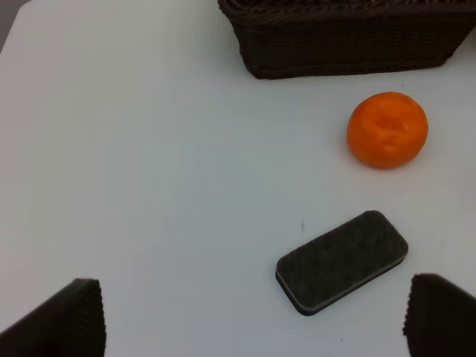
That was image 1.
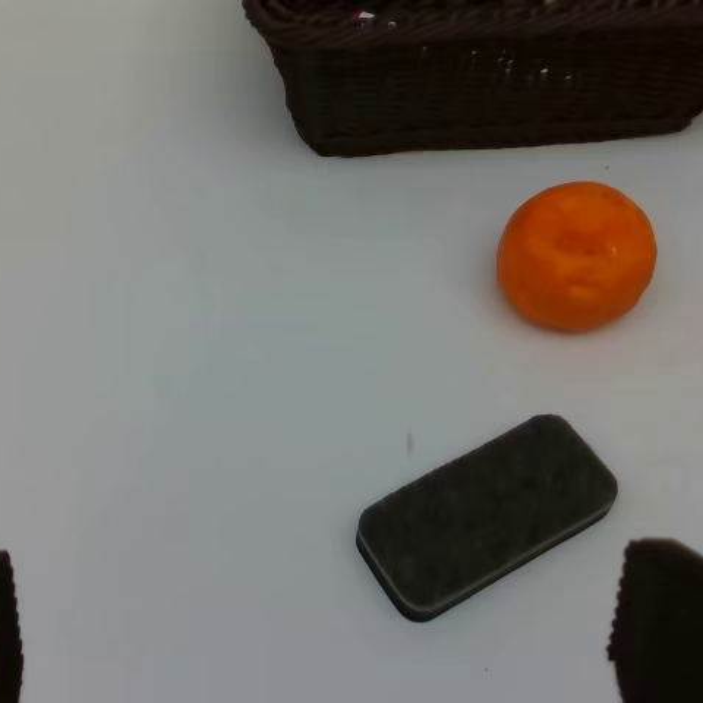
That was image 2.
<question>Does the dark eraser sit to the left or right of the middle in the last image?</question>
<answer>right</answer>
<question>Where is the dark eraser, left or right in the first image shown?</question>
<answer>right</answer>
